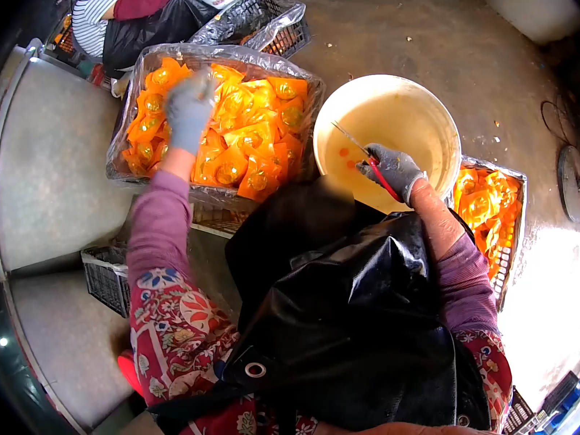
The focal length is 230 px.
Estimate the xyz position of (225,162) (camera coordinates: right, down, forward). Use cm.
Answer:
(-14.1, -11.9, 46.4)

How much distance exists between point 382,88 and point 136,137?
0.522m

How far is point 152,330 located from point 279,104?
0.528 meters

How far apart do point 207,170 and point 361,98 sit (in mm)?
352

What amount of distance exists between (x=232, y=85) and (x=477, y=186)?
693 mm

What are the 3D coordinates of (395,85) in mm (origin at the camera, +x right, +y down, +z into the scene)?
(210, -272, 362)

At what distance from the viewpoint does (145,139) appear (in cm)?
37.9

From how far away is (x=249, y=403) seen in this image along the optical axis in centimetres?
12.0

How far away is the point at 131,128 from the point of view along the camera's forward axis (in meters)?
0.387

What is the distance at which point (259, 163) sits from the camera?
0.481 metres

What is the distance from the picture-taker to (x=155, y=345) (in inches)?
5.34

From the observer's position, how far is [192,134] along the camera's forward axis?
12.27 inches

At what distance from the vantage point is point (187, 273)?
268 millimetres

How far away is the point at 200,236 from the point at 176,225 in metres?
0.637

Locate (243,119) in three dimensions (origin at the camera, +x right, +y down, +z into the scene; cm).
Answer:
(-10.3, -21.1, 44.9)

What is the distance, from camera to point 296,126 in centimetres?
51.3

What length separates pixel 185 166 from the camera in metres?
0.315
